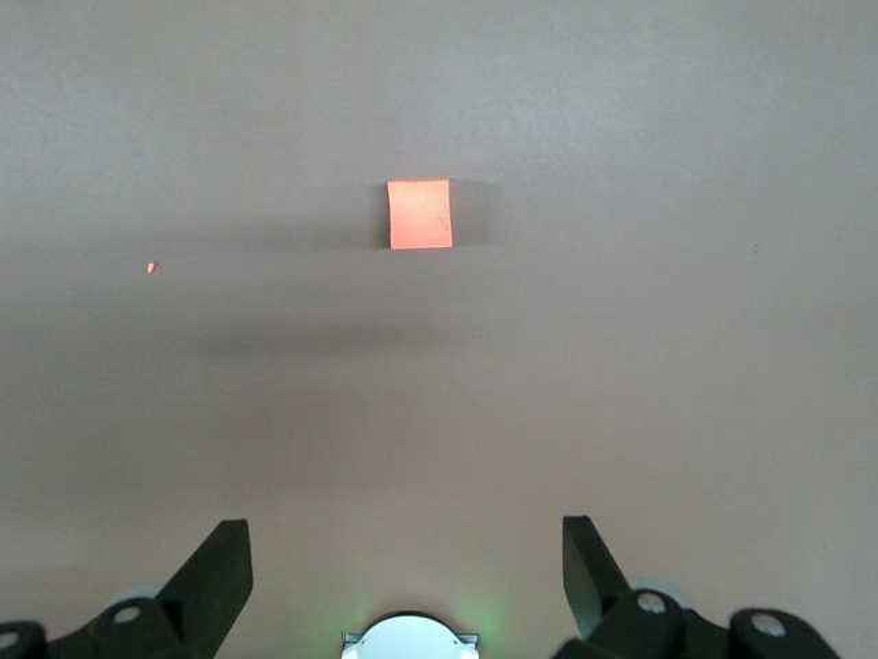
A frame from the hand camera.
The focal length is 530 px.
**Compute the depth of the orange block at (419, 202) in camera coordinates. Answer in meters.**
The orange block at (419, 202) sits about 0.505 meters away.

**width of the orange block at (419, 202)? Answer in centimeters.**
Best guess: 5.6 centimeters.

